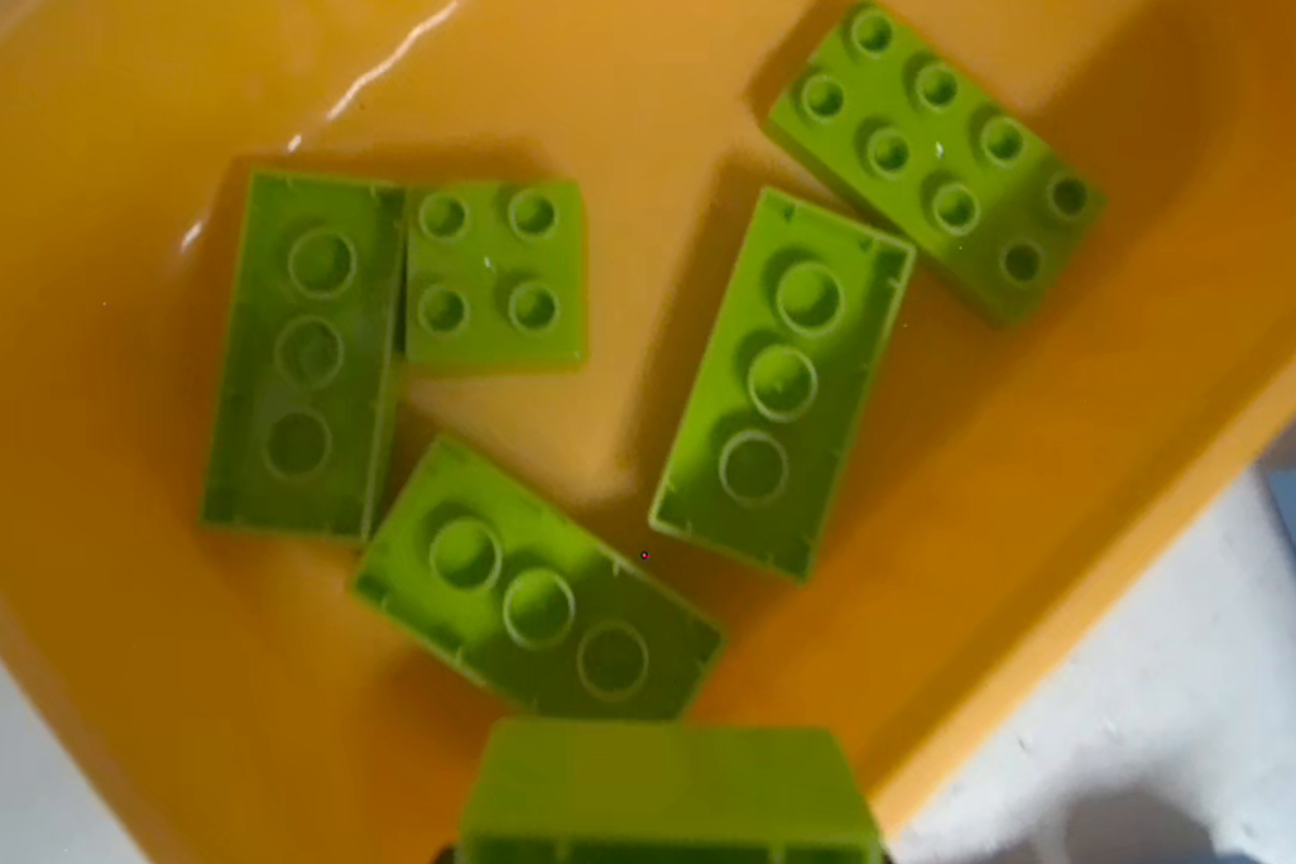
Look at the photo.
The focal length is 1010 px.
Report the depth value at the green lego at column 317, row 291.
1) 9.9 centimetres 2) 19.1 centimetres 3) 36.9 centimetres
2
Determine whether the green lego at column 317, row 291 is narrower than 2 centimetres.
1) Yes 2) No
2
